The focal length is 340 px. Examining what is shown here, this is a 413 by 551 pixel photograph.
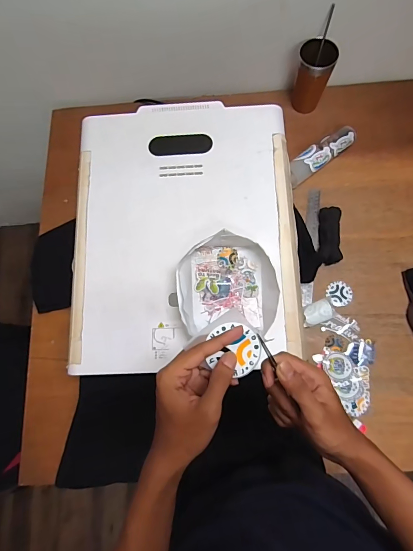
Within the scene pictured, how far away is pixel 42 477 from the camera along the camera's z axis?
0.66m

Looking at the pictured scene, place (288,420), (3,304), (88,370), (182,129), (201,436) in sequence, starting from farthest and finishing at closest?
1. (3,304)
2. (182,129)
3. (88,370)
4. (288,420)
5. (201,436)

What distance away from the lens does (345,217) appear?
0.77 meters

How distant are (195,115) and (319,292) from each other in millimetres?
458

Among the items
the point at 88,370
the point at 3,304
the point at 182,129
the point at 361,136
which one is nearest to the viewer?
the point at 88,370

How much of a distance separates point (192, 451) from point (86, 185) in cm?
51.8

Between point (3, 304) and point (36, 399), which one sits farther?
point (3, 304)

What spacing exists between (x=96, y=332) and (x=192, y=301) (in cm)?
17.8

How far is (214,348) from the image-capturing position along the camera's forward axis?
0.35m

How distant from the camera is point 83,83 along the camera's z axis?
1091 millimetres

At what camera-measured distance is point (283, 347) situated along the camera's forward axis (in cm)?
55.4

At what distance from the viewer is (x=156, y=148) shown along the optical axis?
65.4 centimetres

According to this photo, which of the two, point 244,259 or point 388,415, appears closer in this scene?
point 244,259

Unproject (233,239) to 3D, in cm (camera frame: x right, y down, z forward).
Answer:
(4.6, -6.0, 57.0)

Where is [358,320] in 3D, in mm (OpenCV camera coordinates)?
(328, 98, 722)

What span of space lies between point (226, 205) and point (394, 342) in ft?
1.52

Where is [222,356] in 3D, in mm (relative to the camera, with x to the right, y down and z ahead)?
(17, 87, 360)

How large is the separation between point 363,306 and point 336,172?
32.7 cm

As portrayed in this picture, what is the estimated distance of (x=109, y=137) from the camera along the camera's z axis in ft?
2.18

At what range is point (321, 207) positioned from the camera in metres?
0.78

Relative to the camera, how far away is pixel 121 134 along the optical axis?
66.2cm

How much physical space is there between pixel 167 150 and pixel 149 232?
17.3 centimetres

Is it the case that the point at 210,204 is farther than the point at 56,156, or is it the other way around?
the point at 56,156
